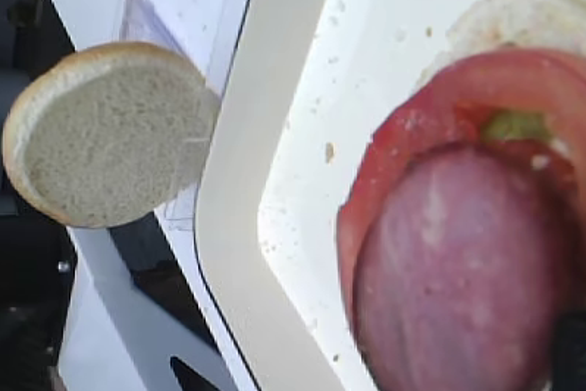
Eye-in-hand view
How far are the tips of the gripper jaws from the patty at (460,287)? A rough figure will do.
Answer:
0.03m in a straight line.
